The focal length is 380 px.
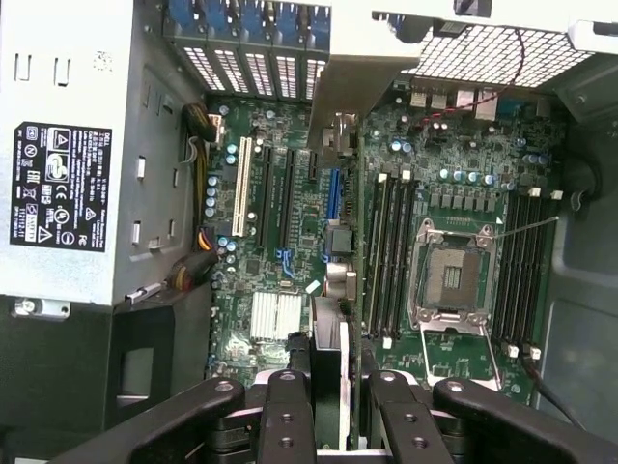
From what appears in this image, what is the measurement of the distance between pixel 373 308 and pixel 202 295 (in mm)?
151

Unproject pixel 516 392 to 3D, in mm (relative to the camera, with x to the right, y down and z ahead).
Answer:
(195, 146, 353)

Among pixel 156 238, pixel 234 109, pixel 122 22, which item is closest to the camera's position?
pixel 122 22

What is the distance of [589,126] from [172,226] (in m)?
0.34

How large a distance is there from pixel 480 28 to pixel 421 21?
0.132ft

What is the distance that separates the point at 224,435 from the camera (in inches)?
3.80

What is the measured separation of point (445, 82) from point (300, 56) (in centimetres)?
13.4

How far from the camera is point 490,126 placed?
1.112 feet

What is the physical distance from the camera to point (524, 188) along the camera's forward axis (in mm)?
332

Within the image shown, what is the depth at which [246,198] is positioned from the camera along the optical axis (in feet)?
1.09

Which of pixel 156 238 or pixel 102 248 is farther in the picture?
pixel 156 238

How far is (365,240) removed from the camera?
1.129 ft

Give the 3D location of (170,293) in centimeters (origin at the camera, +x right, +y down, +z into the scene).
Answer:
(-9.3, 3.8, 25.7)

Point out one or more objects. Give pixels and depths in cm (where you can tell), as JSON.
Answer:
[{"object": "motherboard", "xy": [454, 135], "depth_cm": 34.1}, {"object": "empty CPU socket", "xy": [454, 275], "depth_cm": 34.7}, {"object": "gpu", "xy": [333, 291]}]

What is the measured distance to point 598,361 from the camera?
28.7 centimetres

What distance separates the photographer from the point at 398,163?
1.120 feet

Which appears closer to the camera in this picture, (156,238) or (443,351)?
(156,238)

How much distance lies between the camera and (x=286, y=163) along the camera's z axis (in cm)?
34.0
